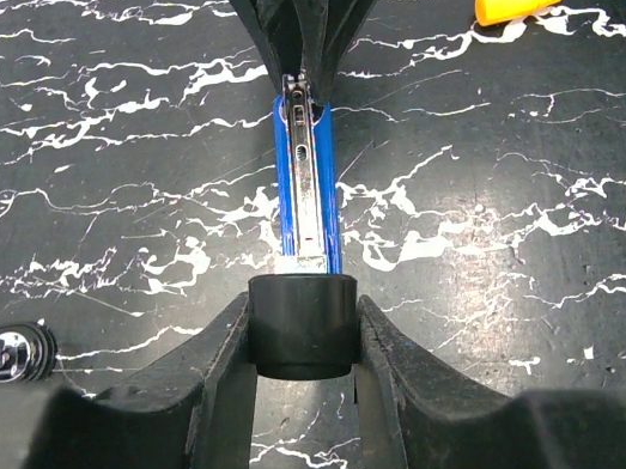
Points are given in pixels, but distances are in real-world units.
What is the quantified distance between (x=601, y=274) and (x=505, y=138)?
9.7 centimetres

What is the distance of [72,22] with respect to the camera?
0.349 metres

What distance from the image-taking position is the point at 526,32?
31.2 cm

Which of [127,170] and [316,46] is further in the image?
[127,170]

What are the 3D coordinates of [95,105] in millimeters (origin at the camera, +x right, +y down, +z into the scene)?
(-151, -89, 325)

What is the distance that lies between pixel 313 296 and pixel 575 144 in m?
0.234

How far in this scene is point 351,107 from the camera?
0.307 meters

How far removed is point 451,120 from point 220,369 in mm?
254

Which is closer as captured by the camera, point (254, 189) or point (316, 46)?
point (316, 46)

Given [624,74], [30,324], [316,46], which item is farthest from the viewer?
[624,74]

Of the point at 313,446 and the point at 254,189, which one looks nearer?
the point at 313,446

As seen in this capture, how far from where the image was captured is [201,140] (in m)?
0.309

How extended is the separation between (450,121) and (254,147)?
12.6cm

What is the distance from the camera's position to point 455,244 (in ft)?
0.898

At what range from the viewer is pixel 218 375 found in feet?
0.276

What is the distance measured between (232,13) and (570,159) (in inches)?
9.71

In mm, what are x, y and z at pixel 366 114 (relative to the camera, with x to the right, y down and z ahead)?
(35, -77, 304)

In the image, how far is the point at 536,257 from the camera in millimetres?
267

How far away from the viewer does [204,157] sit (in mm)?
305

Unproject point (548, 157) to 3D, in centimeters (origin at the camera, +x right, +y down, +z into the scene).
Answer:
(14.3, -4.7, 28.4)

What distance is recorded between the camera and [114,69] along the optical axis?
0.332 metres

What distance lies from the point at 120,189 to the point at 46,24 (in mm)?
155

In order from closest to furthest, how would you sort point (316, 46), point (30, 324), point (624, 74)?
point (316, 46), point (30, 324), point (624, 74)
